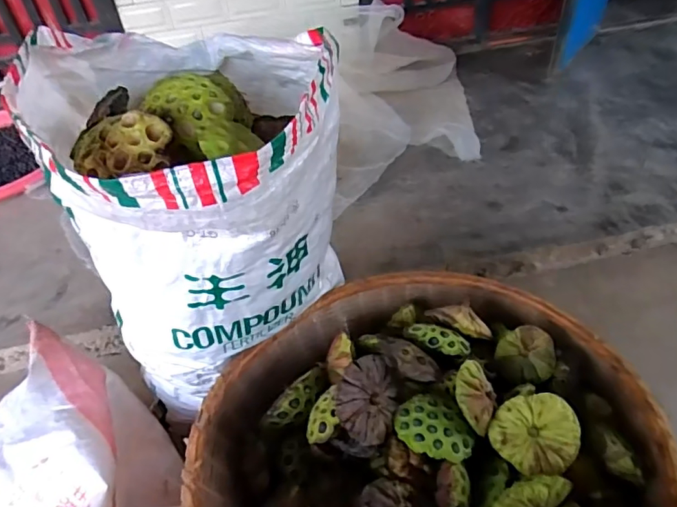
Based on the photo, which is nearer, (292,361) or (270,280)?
(270,280)

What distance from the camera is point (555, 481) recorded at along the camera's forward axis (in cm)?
62.0

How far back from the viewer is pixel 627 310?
1.215m

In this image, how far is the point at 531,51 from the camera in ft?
6.320

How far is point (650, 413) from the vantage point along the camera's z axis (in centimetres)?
64.7

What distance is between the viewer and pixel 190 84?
0.553 m

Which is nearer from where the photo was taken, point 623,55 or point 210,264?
point 210,264

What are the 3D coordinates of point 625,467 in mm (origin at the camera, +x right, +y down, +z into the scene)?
(369, 275, 656)

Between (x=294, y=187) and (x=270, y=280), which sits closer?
(x=294, y=187)

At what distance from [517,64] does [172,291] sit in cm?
174.3

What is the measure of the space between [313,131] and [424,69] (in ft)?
4.636

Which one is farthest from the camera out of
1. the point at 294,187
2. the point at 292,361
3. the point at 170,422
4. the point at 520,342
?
the point at 170,422

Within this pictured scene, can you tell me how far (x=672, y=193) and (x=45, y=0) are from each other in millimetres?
2019

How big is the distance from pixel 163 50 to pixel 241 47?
0.428 feet

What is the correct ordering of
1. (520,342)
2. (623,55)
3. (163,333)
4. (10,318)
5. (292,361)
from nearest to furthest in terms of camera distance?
(163,333)
(520,342)
(292,361)
(10,318)
(623,55)

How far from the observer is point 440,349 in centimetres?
74.5

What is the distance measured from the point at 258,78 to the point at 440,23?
1.458 meters

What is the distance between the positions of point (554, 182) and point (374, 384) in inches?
39.73

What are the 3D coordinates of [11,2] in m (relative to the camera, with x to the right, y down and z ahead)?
(-1.074, -0.826, 1.631)

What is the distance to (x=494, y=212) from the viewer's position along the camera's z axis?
136.4cm

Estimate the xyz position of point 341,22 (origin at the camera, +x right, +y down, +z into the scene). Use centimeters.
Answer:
(1.0, -86.6, 187.4)

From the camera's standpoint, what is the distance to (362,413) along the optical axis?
0.678 m

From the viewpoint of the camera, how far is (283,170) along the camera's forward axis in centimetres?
49.3
